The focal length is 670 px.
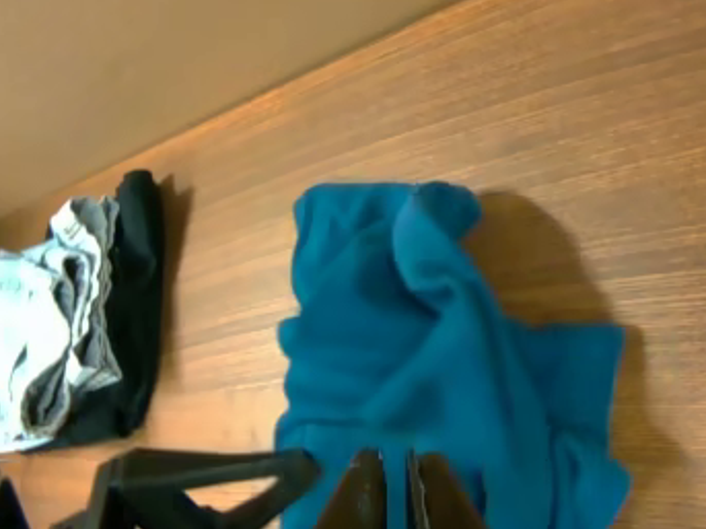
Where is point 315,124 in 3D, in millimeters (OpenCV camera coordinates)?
(-31, -123, 583)

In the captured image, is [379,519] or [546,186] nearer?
[379,519]

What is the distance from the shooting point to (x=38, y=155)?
2.687 ft

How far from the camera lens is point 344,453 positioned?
40.3 centimetres

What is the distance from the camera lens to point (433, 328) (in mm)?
387

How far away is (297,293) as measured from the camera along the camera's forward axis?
489mm

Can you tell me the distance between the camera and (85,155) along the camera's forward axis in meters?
0.81

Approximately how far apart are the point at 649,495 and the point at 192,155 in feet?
1.78

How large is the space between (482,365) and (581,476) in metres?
0.07

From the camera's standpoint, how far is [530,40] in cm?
44.5

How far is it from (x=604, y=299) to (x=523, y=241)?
6.6 centimetres

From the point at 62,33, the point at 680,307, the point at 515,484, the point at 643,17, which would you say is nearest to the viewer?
the point at 515,484

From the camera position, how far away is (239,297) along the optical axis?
0.60m

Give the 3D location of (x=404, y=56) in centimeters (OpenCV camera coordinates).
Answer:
(4.2, -16.7, 52.6)

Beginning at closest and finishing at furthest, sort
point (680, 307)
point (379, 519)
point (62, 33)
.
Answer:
point (379, 519), point (680, 307), point (62, 33)

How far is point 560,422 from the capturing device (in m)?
0.35

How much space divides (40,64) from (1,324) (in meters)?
0.30

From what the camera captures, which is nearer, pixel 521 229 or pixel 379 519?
pixel 379 519

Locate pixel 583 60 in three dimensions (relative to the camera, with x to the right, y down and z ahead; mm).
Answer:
(149, -131, 413)

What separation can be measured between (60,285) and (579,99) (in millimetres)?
508

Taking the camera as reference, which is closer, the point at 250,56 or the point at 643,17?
the point at 643,17

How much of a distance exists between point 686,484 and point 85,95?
617 millimetres

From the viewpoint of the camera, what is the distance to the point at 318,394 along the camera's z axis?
0.43 m
